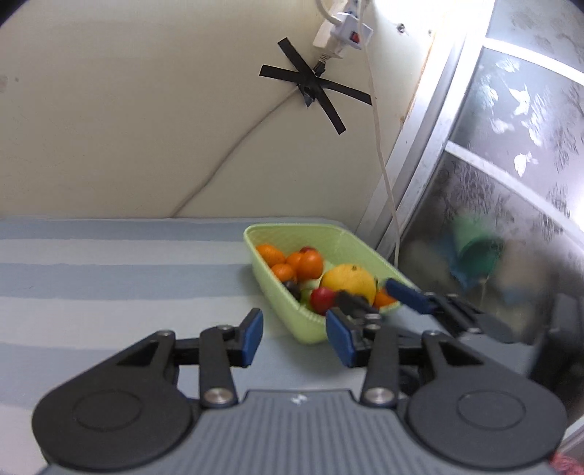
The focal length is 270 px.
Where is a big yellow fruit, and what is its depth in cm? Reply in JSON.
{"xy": [347, 281], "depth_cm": 28.5}
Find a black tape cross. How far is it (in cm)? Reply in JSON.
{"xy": [315, 86], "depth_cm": 38.1}
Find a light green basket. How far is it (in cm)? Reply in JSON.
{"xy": [311, 329], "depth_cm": 23.9}
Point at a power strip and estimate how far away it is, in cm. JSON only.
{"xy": [341, 29], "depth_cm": 27.8}
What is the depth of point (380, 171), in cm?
57.7
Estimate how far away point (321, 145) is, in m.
0.467
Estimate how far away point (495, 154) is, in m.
0.396
